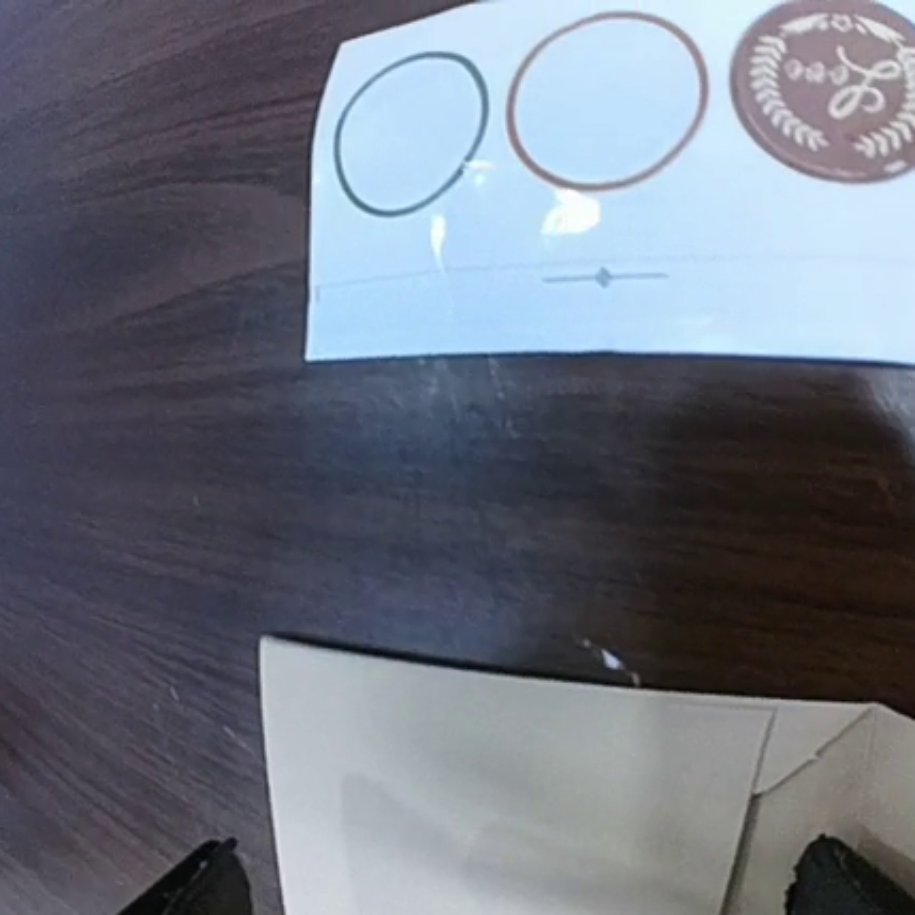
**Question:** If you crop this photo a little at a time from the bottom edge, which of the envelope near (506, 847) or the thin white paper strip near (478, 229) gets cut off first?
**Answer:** the envelope

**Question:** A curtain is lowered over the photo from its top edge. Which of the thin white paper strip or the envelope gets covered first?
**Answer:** the thin white paper strip

